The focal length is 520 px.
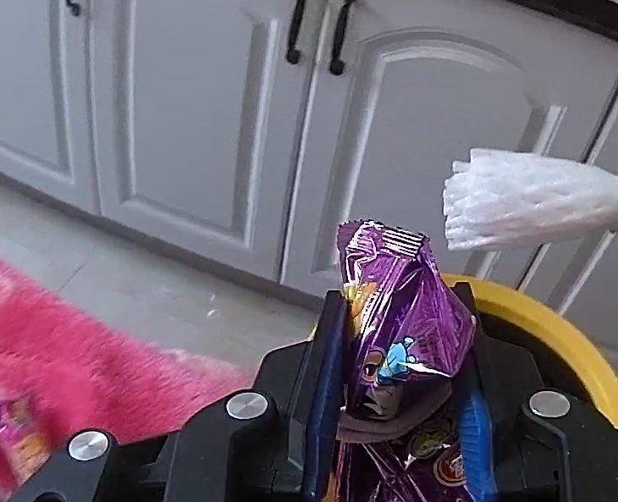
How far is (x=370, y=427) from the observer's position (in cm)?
10.1

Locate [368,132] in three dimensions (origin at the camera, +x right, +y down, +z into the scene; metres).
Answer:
(0.082, -0.165, 0.710)

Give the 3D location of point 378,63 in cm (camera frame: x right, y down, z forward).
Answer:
(8.7, -24.2, 63.9)

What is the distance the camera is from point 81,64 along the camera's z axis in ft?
2.61

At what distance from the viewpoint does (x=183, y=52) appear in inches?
28.40

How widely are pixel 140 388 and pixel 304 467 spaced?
0.735ft

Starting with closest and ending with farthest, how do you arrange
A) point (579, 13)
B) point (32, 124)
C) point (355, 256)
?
1. point (355, 256)
2. point (579, 13)
3. point (32, 124)

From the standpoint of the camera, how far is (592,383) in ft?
1.27

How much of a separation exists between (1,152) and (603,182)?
3.932 ft

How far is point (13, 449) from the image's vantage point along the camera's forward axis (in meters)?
0.22

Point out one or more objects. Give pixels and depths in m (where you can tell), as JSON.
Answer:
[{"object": "crumpled purple snack wrapper", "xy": [405, 324], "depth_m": 0.097}, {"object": "yellow-rimmed bin", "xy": [595, 366], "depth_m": 0.389}, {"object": "foam net", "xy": [595, 206]}]

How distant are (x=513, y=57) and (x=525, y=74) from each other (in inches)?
1.08

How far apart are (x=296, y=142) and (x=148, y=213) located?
0.37m

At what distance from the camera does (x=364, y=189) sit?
77.2 cm

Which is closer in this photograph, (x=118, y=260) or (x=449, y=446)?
(x=449, y=446)

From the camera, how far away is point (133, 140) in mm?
866

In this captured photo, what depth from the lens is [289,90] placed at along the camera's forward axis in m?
0.71

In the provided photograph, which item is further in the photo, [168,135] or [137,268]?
[137,268]
